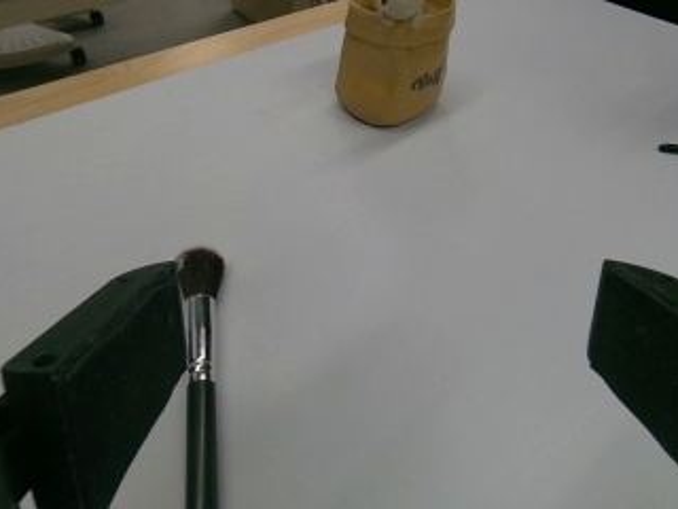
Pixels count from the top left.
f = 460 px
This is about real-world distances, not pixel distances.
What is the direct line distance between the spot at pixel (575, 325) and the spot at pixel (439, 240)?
8.4cm
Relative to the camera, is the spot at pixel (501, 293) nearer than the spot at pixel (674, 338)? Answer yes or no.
no
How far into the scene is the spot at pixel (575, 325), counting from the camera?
23.1cm
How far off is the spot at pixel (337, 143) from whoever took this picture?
33.2cm
